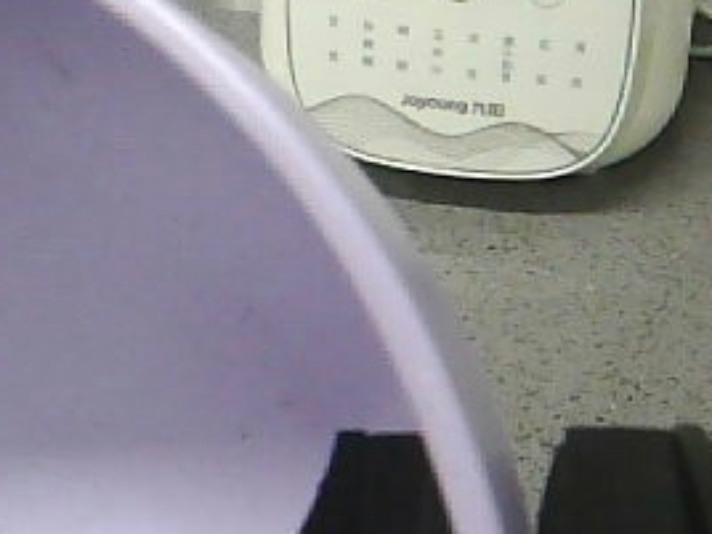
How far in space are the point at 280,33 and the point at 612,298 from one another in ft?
0.60

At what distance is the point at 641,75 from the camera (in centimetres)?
55.4

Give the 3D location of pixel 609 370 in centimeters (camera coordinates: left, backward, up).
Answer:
(-9.7, -50.3, -4.0)

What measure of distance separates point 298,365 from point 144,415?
0.03 meters

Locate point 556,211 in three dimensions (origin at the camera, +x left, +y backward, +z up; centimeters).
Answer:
(-9.1, -59.4, 2.5)

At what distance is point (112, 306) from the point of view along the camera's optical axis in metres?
0.16

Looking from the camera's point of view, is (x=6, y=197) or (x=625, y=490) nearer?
(x=625, y=490)

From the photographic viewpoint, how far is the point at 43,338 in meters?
0.16

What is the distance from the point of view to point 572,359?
1.665ft

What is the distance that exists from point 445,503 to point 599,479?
0.01m

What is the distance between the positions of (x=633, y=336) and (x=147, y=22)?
1.435 feet

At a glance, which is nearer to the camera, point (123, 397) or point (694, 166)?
point (123, 397)

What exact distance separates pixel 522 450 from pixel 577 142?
0.16m

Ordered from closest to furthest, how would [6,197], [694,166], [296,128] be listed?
1. [296,128]
2. [6,197]
3. [694,166]

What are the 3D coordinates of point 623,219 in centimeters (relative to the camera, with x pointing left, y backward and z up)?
(-12.1, -58.8, 2.1)

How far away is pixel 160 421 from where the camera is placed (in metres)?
0.16

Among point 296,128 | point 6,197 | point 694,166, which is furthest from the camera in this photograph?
point 694,166

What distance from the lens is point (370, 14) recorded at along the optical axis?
549 mm

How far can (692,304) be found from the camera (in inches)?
21.11

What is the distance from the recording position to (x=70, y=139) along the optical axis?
0.14m

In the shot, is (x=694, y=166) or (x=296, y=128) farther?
(x=694, y=166)

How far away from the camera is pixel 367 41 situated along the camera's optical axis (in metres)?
0.56

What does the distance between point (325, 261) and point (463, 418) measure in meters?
0.04
